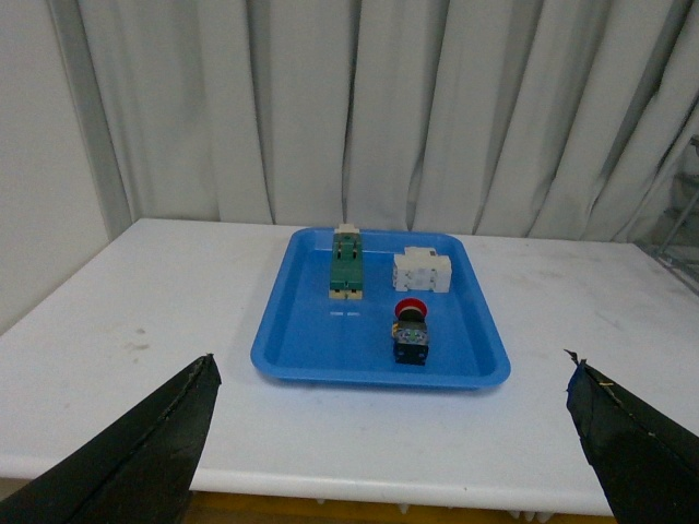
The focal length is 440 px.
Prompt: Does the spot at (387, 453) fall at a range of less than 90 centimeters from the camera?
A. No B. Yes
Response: B

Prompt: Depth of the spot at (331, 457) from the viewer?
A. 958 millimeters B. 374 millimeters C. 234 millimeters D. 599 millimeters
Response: B

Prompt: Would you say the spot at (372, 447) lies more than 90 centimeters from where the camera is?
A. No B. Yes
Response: A

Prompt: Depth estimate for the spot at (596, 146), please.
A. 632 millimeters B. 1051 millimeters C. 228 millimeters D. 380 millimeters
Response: A

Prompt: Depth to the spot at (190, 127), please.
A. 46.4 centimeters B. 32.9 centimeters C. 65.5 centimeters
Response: C

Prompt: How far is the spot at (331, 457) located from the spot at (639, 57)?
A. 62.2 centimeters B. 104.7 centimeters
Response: A

